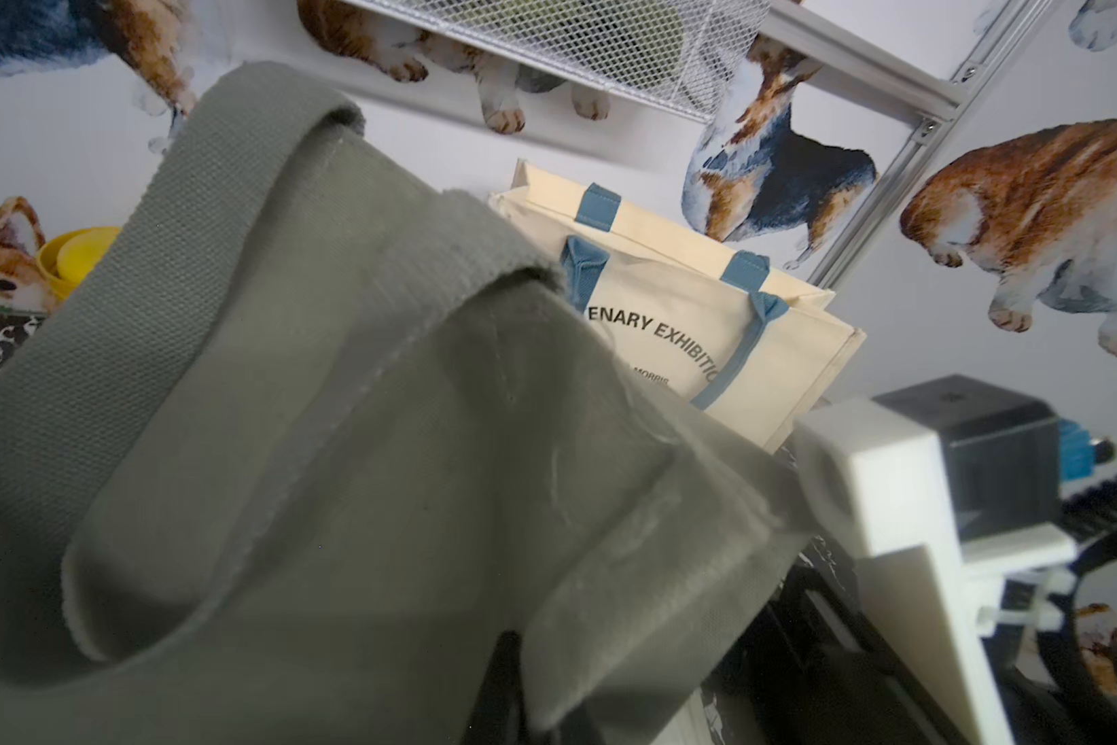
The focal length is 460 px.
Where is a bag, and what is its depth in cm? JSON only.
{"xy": [731, 332], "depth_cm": 40.7}
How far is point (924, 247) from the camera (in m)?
0.650
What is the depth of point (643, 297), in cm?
39.8
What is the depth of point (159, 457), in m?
0.126
